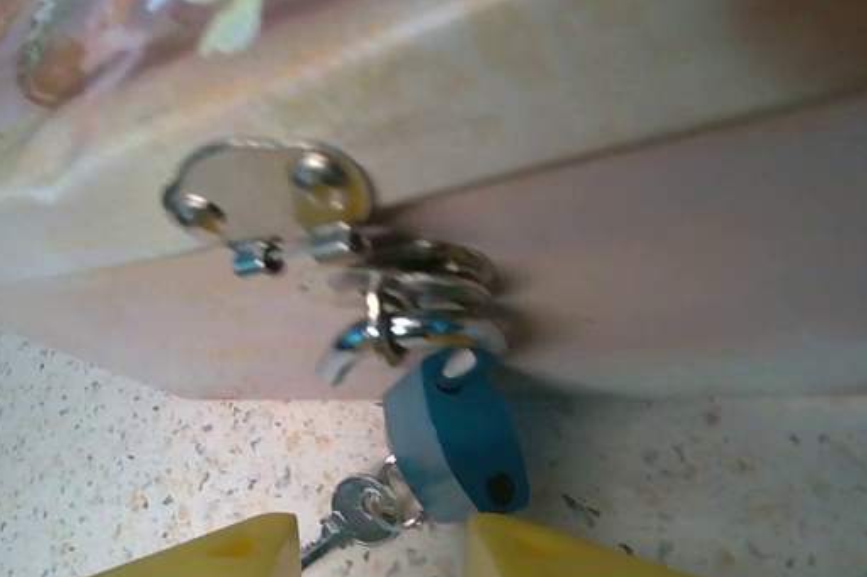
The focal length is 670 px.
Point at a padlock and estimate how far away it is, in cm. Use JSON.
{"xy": [454, 442], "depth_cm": 9.2}
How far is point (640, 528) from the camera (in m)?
0.100
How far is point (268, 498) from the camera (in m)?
0.148
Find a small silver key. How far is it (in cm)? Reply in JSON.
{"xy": [363, 518], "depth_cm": 12.8}
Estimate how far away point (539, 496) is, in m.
0.112
